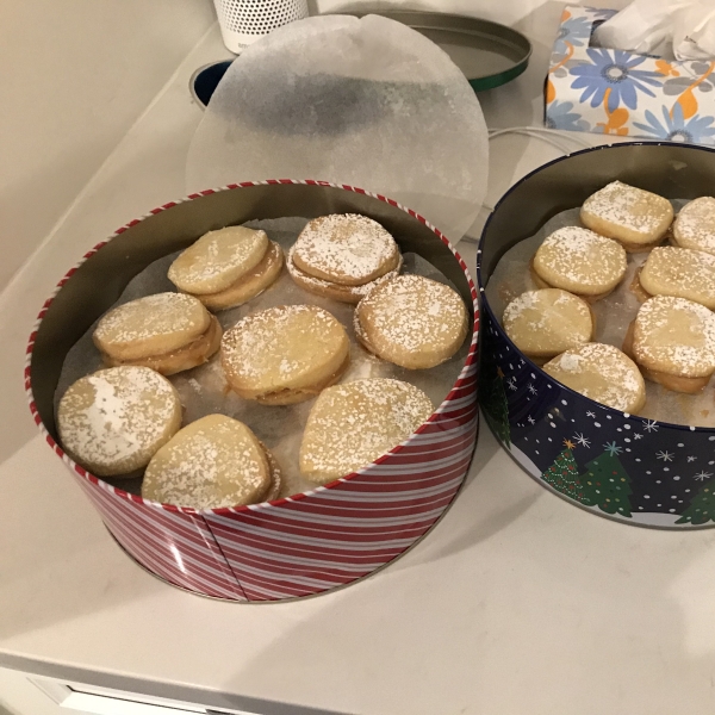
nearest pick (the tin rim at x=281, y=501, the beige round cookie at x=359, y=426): the tin rim
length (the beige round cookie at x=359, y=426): 6.1 cm
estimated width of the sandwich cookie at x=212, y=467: 5.6 cm
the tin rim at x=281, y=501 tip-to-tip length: 18.4 cm
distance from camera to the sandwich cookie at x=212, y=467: 43.5 cm
